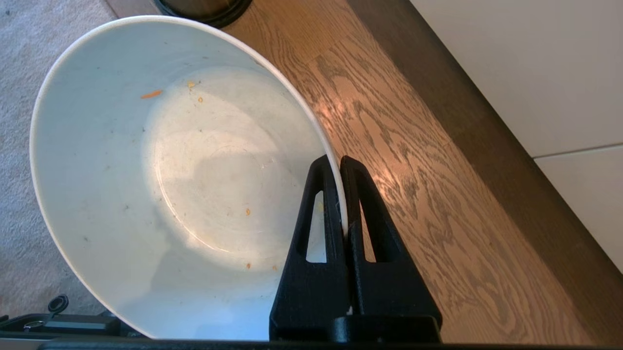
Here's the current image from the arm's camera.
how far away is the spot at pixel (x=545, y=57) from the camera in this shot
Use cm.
38.8 cm.

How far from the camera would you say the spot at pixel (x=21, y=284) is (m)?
It's about 0.634 m away.

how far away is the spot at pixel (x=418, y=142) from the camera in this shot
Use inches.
Roughly 25.4 in.

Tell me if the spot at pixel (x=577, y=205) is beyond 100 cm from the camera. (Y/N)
N.

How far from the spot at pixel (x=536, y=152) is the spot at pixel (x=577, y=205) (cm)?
Around 10.8 cm.

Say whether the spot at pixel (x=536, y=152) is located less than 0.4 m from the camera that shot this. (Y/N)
N.

